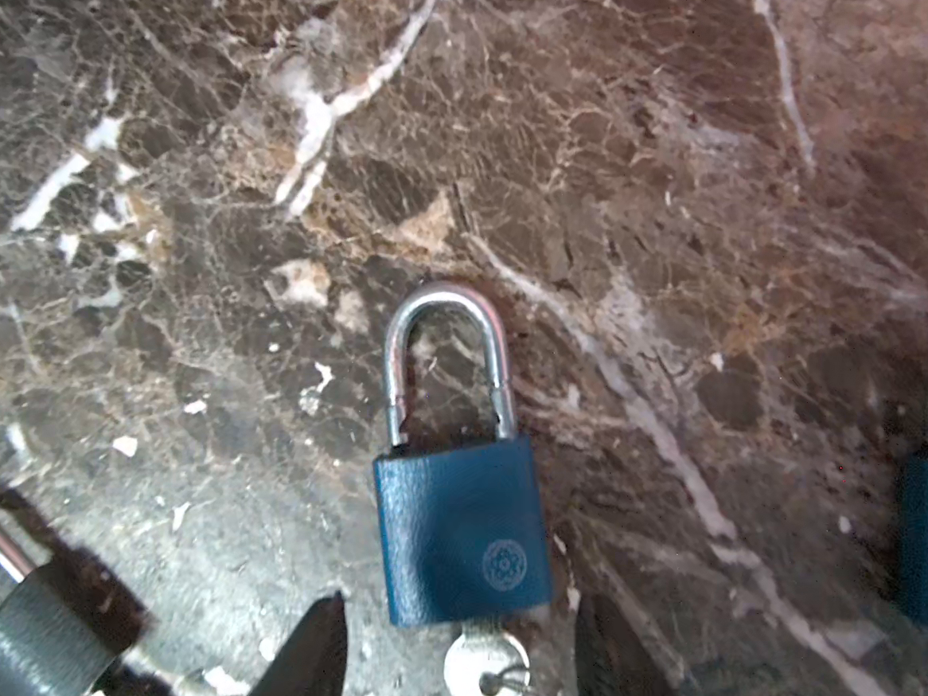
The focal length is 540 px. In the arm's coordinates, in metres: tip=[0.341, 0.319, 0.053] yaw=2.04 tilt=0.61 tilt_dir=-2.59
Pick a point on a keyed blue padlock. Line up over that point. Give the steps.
Keyed blue padlock: pixel (459, 537)
Spot straight below the gripper: (456, 581)
Gap right in the picture ≈ 0.001 m
Gap up in the picture ≈ 0.008 m
Picture right, in the arm's axes = (cos(yaw), sin(yaw)) = (cos(2.04), sin(2.04)) = (-0.452, 0.892)
Picture up, in the arm's axes = (-sin(yaw), cos(yaw)) = (-0.892, -0.452)
Move = gap right × picture right + gap up × picture up = 0.001 × (-0.452, 0.892) + 0.008 × (-0.892, -0.452) = (-0.008, -0.003) m
Target = tip + move = (0.341, 0.319) + (-0.008, -0.003) = (0.333, 0.316) m
Length of the move = √((-0.008)² + (-0.003)²) = 0.009 m
Lined up to begin with (within 0.02 m)? 0.009 < 0.02, so yes
